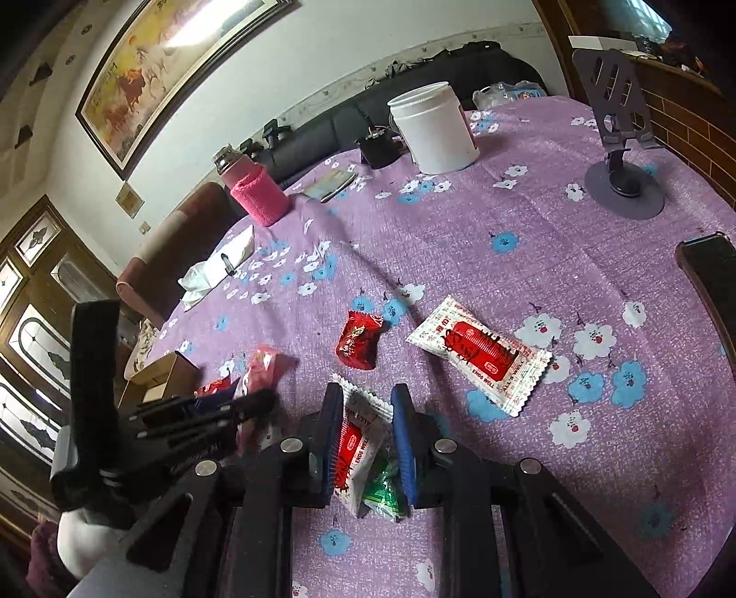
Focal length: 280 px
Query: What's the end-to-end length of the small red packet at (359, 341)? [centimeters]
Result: ~3.9 cm
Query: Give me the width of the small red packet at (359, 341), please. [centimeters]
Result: ~2.6 cm
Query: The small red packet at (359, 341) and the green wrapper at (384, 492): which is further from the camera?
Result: the small red packet
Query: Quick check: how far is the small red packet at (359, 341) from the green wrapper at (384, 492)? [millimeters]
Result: ~97 mm
